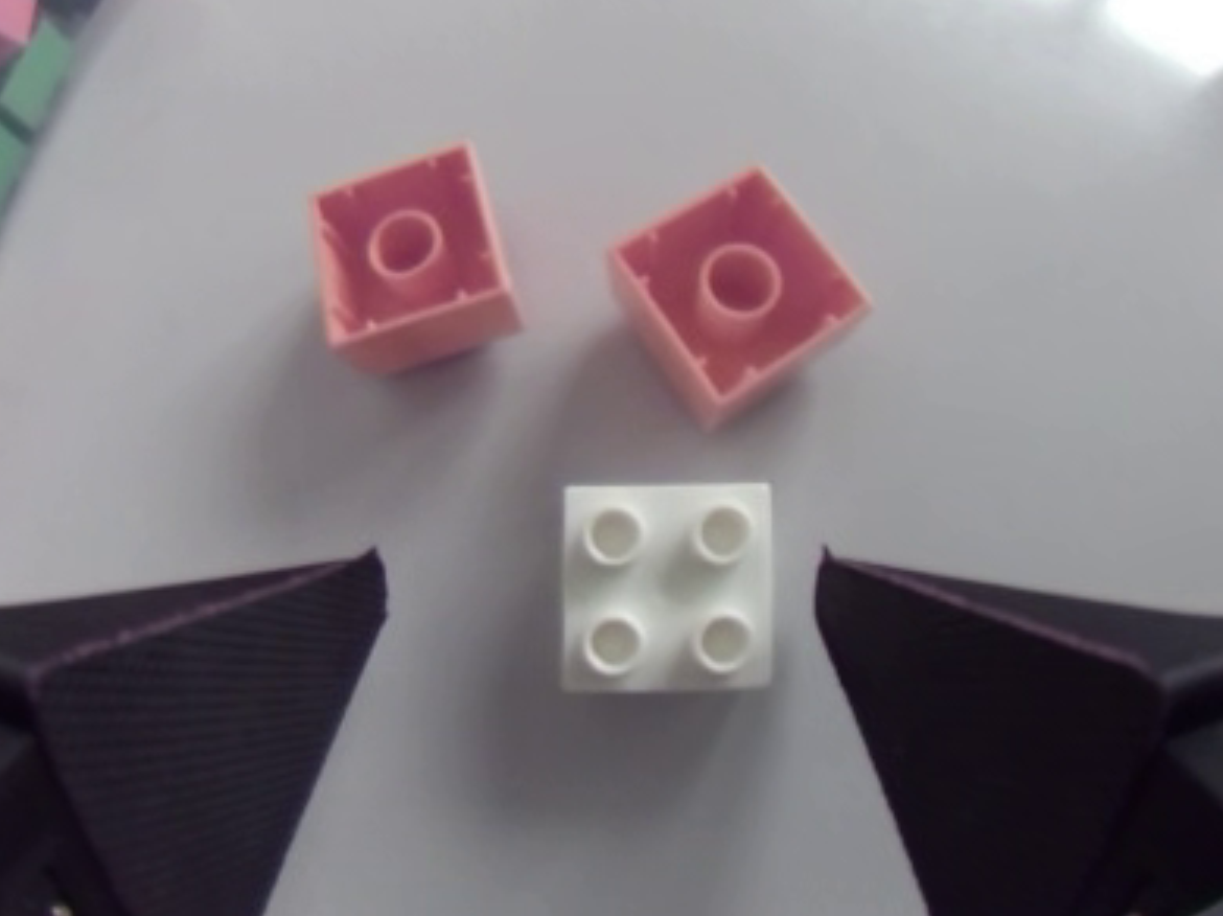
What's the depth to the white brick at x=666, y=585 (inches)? 4.0 inches.
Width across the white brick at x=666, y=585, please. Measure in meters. 0.031 meters.
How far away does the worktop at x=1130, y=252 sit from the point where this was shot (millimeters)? 131 millimeters.
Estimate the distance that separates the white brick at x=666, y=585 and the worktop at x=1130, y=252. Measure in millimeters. 134 millimeters.
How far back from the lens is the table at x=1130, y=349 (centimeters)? 12.5 centimeters.
